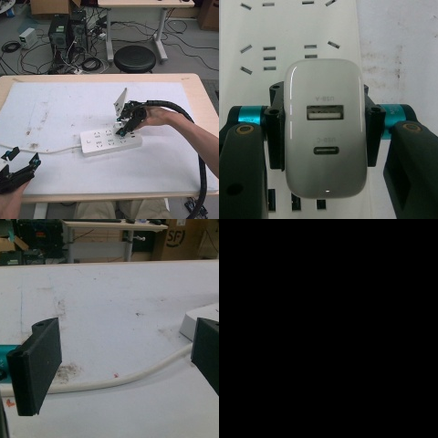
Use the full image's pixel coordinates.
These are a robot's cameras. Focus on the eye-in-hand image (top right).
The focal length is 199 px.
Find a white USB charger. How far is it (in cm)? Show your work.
Pixel: (325, 127)
Endpoints: (324, 58), (326, 198)
Apparent size = √((326 − 324)² + (198 − 58)²) = 140 px
True size ≈ 6.0 cm
Depth = focal length × true size / apparent size = 199 × 6.0 / 140 = 8.5 cm
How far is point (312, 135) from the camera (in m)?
0.083
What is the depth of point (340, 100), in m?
0.085
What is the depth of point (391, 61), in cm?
15.0
